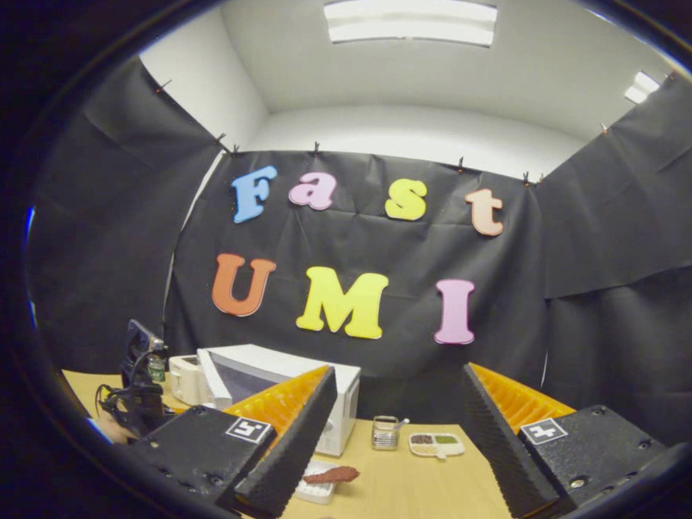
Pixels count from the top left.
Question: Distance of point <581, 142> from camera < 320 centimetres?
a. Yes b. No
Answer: a.

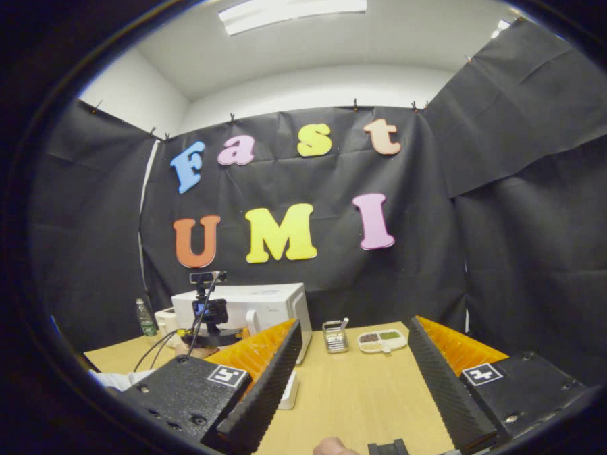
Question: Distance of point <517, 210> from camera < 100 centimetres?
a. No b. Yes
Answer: b.

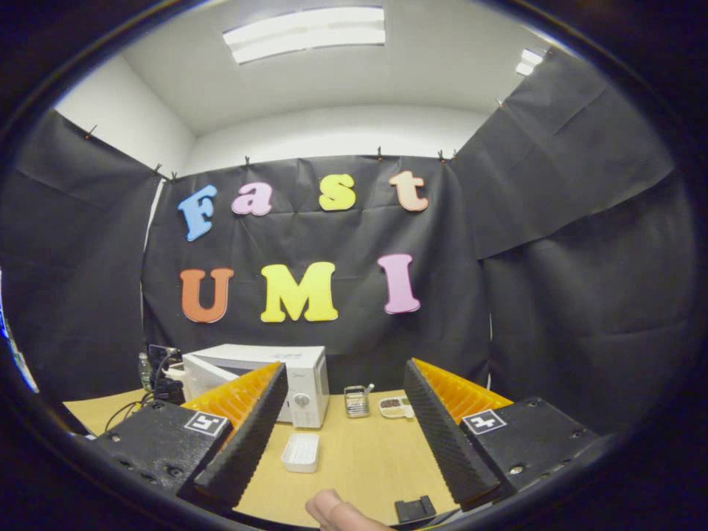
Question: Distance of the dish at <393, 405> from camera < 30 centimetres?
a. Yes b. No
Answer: b.

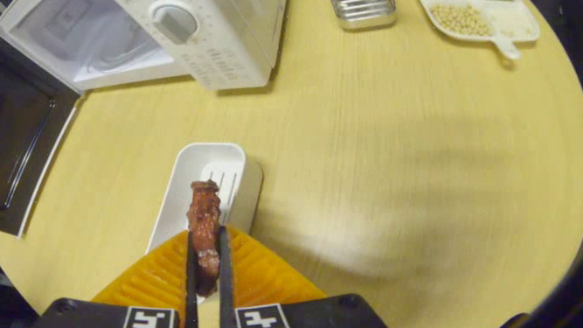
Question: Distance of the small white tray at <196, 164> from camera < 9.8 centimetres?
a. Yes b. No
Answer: b.

